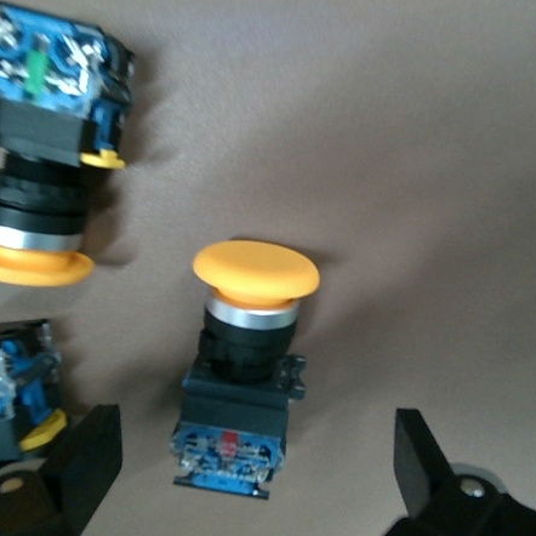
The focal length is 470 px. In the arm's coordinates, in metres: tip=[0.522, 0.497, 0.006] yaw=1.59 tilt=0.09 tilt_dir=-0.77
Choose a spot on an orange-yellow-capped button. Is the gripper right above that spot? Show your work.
Orange-yellow-capped button: at (244, 360)
Where the gripper would land: (262, 417)
Offset right in the picture ~ -0.002 m
Offset up in the picture ~ 0.029 m
Picture right, in the arm's axes = (cos(yaw), sin(yaw)) = (cos(1.59), sin(1.59)) = (-0.019, 1.000)
Picture up, in the arm's axes = (-sin(yaw), cos(yaw)) = (-1.000, -0.019)
Move = offset right * picture right + offset up * picture up = -0.002 * (-0.019, 1.000) + 0.029 * (-1.000, -0.019) = (-0.029, -0.003) m
Goal = tip + move = (0.522, 0.497) + (-0.029, -0.003) = (0.493, 0.494) m
Distance to move = sqrt((-0.029)**2 + (-0.003)**2) = 0.029 m
Lined up (within 0.02 m)? 0.029 >= 0.02, so no
